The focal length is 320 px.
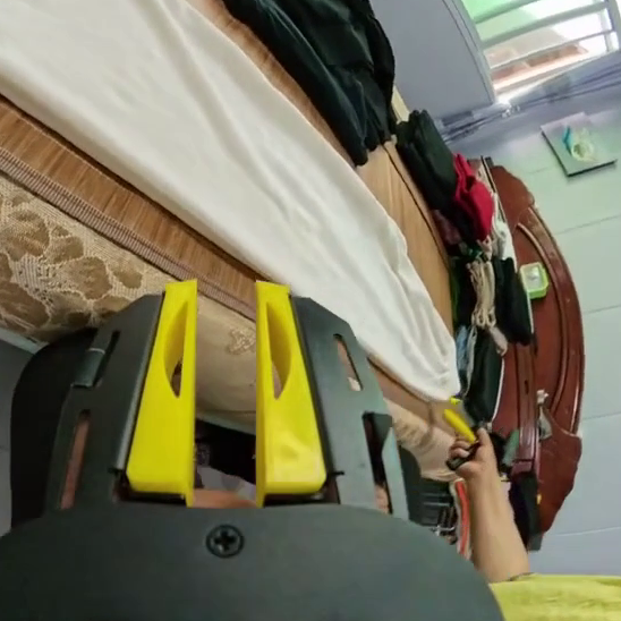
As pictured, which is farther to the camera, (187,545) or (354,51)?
(354,51)

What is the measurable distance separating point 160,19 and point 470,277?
1475mm

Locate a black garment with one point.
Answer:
[288, 10]

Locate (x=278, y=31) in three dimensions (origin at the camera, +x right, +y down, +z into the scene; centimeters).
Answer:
(-2.8, -57.2, 50.8)

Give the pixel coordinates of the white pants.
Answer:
(185, 129)

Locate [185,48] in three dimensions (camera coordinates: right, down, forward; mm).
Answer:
(-140, -341, 304)

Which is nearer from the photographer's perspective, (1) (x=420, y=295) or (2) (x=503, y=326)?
(1) (x=420, y=295)

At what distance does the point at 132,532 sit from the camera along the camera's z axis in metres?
0.044

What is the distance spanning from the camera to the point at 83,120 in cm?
19.7

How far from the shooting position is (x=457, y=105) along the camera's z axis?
7.791ft

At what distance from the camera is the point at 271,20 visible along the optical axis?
0.491 meters

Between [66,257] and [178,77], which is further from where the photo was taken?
[178,77]

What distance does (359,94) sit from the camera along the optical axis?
2.421 feet

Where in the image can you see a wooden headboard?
[554, 373]

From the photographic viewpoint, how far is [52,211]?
0.194m

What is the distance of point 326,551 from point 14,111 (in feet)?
1.126

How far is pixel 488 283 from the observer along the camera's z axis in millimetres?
1355

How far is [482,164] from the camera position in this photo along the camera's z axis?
236.1 cm

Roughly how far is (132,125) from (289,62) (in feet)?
1.596

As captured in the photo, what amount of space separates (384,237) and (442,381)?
0.491 metres
